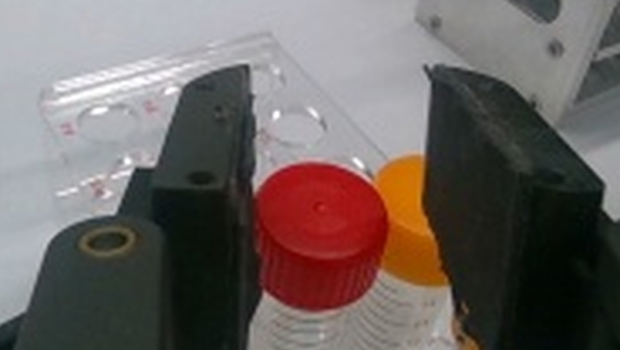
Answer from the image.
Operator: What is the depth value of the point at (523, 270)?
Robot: Roughly 7.9 centimeters from the viewpoint.
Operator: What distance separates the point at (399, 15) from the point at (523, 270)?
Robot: Around 33.1 centimeters, point to point.
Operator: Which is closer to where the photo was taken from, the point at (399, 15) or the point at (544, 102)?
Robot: The point at (544, 102) is in front.
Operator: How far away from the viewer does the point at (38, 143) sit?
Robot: I'd say 29.4 centimeters.
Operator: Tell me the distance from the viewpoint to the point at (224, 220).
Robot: Around 7.8 centimeters.
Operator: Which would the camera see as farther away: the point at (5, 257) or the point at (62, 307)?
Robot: Probably the point at (5, 257).
